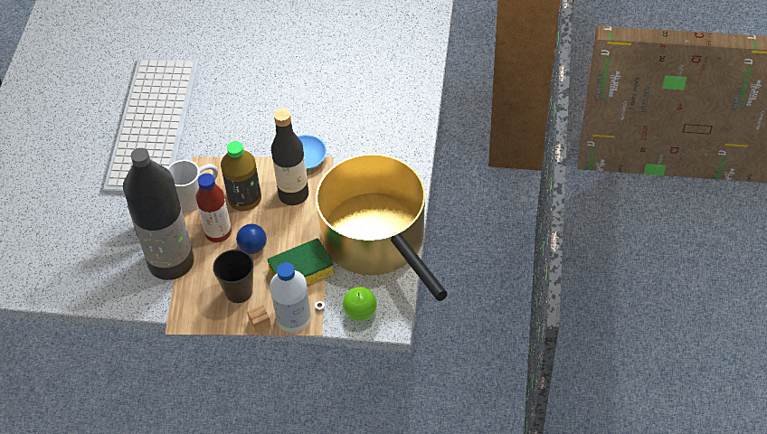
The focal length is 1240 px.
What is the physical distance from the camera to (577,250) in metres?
3.294

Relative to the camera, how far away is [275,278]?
7.055ft

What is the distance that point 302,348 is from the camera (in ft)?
10.294

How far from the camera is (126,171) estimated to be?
245.0 centimetres

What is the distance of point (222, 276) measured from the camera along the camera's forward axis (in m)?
2.262

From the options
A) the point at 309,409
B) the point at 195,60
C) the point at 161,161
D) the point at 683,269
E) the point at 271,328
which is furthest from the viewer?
the point at 683,269

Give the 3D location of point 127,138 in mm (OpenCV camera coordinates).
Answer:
(-516, -158, 2498)

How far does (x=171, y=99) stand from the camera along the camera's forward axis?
2.560 metres

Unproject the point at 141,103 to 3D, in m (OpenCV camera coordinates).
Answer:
(-0.498, -0.234, 2.555)

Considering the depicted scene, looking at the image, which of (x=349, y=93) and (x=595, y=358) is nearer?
(x=349, y=93)

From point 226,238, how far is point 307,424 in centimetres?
80.7

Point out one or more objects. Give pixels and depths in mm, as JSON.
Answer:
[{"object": "bottle", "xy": [288, 161], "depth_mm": 2296}]

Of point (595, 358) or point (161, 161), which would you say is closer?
point (161, 161)

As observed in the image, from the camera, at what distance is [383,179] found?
7.790ft

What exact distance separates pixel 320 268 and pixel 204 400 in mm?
925

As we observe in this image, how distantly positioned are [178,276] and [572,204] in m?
1.412

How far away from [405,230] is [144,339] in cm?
118.7

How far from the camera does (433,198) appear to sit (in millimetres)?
3414
